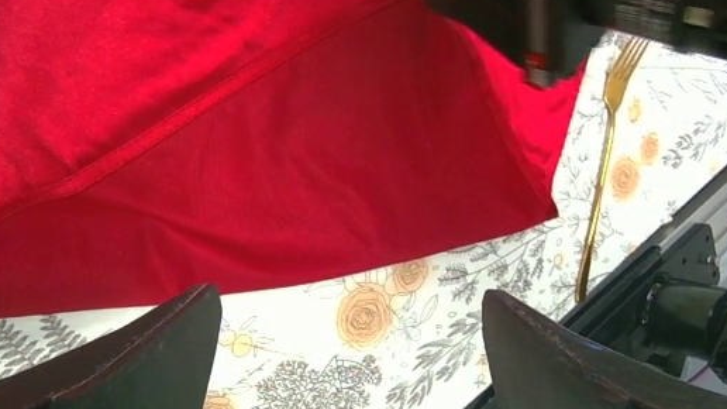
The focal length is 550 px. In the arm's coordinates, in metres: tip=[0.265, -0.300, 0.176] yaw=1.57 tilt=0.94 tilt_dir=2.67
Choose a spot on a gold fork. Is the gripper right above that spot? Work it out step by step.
Gold fork: at (626, 62)
Where the gripper would land: (191, 250)
Error right in the picture: about 0.332 m
Error up in the picture: about 0.133 m
Picture right, in the arm's axes = (cos(yaw), sin(yaw)) = (cos(1.57), sin(1.57)) = (0.001, 1.000)
Picture up, in the arm's axes = (-sin(yaw), cos(yaw)) = (-1.000, 0.001)
Move = error right * picture right + error up * picture up = 0.332 * (0.001, 1.000) + 0.133 * (-1.000, 0.001) = (-0.133, 0.332) m
Target = tip + move = (0.265, -0.300) + (-0.133, 0.332) = (0.132, 0.032) m
Distance to move = sqrt((-0.133)^2 + 0.332^2) = 0.358 m
Lined up (within 0.02 m)? 0.358 >= 0.02, so no
